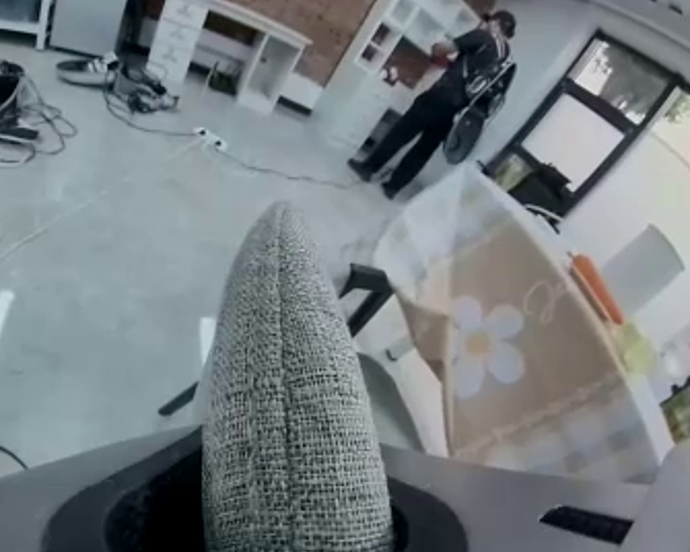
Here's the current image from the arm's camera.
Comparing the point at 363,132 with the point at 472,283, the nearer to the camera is the point at 472,283.
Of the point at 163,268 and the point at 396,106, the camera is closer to the point at 163,268.
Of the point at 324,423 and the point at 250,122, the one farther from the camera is the point at 250,122.
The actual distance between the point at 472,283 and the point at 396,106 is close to 310.5 centimetres.
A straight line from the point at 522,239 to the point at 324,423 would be 60.7 centimetres long.
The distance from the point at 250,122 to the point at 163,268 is 174.3 centimetres.
